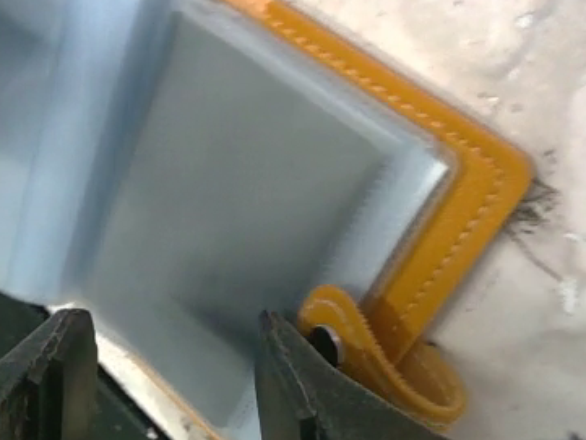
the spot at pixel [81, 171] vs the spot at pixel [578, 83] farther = spot at pixel [81, 171]
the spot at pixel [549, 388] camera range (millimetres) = 132
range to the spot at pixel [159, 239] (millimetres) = 165
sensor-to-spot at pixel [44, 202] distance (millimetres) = 171
